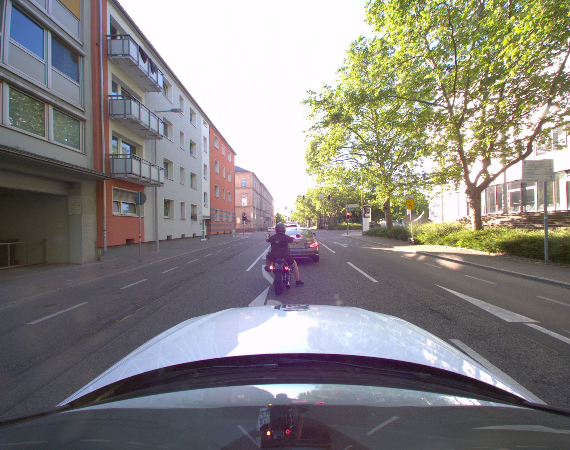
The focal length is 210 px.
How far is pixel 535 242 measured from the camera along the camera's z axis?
26.2 feet

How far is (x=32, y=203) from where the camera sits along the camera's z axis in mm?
9078

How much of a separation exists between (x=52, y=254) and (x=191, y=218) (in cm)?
932

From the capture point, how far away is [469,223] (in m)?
12.9

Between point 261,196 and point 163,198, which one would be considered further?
point 261,196

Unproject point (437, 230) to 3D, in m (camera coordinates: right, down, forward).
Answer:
(9.28, 0.41, 13.29)

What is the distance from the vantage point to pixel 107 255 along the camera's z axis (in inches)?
395

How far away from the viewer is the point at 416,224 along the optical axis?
1603 centimetres

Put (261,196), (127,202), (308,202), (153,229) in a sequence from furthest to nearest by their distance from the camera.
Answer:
1. (308,202)
2. (261,196)
3. (153,229)
4. (127,202)

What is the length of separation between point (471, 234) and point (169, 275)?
13.6m

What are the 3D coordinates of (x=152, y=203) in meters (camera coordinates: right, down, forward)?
(-8.36, -1.25, 13.10)

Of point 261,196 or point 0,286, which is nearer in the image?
point 0,286

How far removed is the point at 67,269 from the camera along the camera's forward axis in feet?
25.9

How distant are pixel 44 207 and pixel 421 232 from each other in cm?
2032

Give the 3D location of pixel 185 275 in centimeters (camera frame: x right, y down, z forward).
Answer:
(-341, 168, 706)

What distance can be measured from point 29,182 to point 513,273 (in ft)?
53.8

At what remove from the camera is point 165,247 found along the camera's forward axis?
14654 millimetres

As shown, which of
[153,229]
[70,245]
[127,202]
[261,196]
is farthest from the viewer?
[261,196]

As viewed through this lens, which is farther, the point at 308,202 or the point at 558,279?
the point at 308,202

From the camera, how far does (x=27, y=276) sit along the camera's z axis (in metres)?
6.83

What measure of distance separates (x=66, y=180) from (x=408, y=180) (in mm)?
26489

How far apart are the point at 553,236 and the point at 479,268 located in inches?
130

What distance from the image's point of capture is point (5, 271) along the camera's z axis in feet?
24.3
